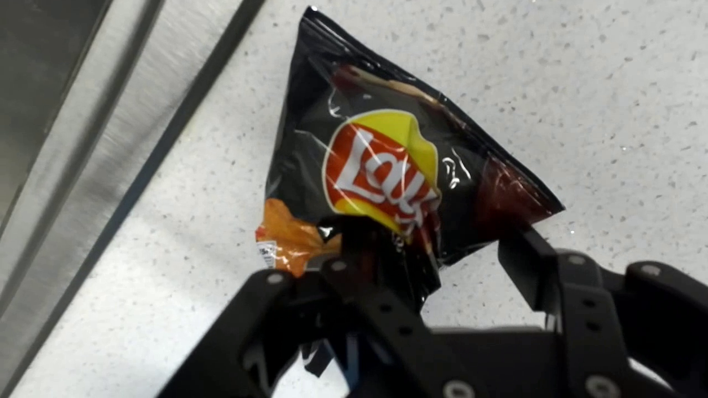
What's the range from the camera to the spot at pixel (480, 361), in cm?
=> I'd estimate 8.6 cm.
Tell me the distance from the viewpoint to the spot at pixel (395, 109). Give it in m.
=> 0.139 m from the camera.
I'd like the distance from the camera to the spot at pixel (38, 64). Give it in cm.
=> It's roughly 18.3 cm from the lens.
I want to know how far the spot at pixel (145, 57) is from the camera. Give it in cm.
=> That's 17.1 cm.
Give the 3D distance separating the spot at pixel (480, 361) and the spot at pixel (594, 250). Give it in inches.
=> My estimate is 5.6 in.
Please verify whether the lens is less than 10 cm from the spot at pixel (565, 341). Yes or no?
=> yes
